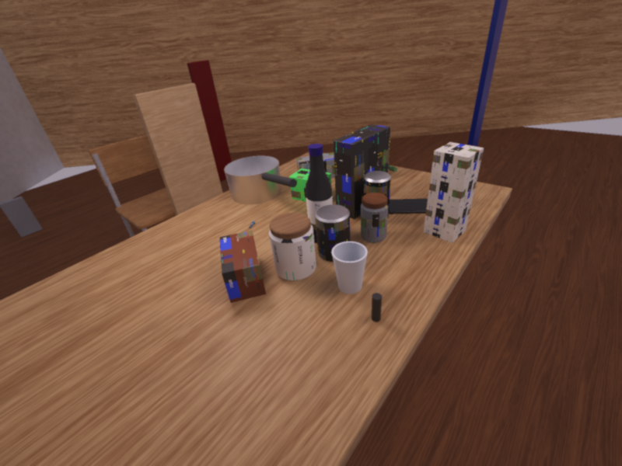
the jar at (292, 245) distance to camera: 609 mm
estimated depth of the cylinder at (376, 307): 534 mm
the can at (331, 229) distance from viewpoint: 652 mm
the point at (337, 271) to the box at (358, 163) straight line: 309 mm
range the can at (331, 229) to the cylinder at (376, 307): 190 mm
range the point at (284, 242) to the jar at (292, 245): 16 mm
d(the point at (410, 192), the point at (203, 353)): 722 mm
